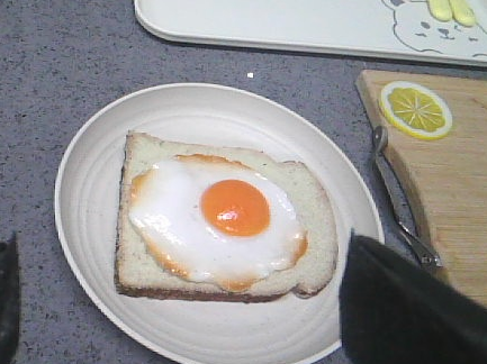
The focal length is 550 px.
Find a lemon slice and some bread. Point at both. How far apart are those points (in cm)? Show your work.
Lemon slice: pixel (411, 106), depth ≈ 42.8 cm
Bread: pixel (141, 276), depth ≈ 29.5 cm
Offset across the image ≈ 22.3 cm
Depth offset = 42.8 − 29.5 = 13.3 cm
Straight-line distance = √(offset across the image² + depth offset²) = √(22.3² + 13.3²) = 26.0 cm
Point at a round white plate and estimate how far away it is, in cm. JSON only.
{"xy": [279, 336], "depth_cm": 30.2}
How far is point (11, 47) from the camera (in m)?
0.407
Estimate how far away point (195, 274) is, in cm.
29.7
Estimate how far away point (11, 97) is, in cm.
37.8
